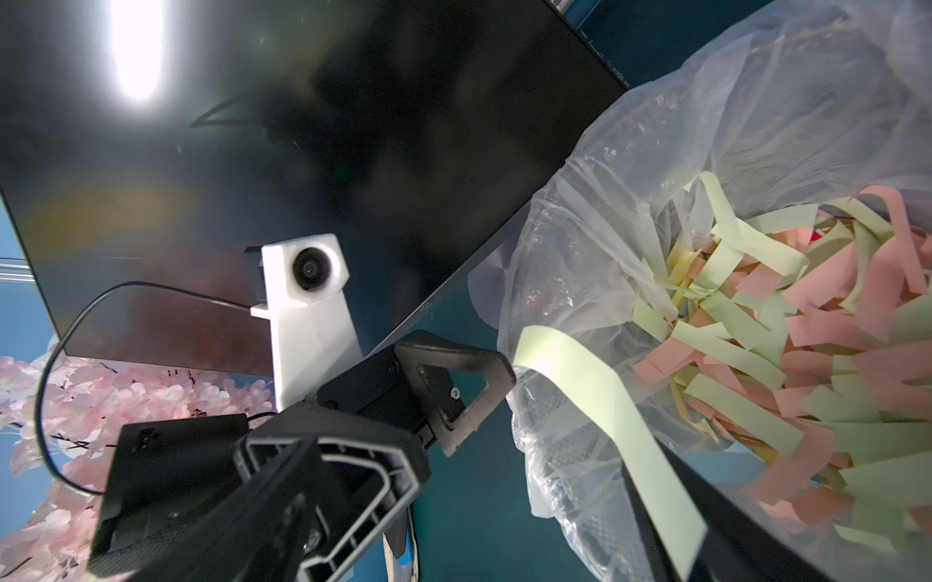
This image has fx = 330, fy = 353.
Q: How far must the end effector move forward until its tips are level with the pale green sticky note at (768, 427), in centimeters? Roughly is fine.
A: 11
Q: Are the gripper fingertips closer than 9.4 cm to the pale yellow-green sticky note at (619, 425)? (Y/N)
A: Y
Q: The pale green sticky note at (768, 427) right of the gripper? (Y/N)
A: Y
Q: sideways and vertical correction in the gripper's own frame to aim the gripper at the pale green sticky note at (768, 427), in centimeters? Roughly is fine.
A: right 22 / down 11
